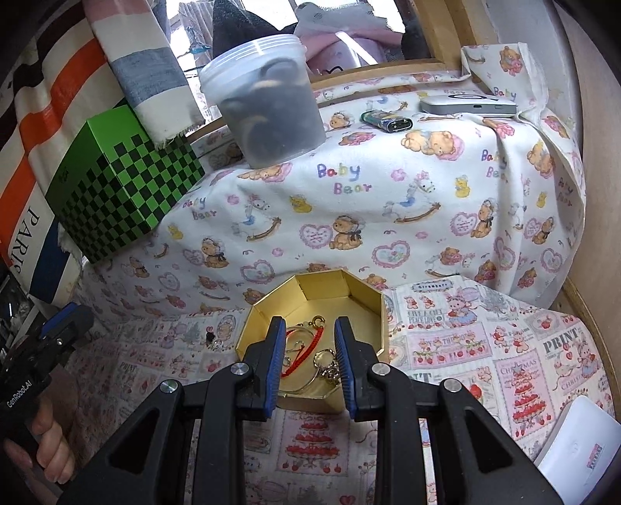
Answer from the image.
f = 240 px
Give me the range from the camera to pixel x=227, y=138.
0.254 m
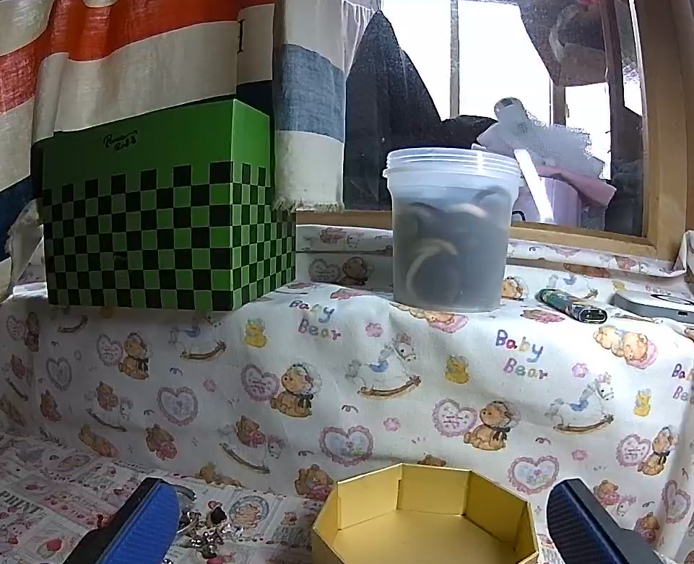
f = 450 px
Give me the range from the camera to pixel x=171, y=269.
0.271 m
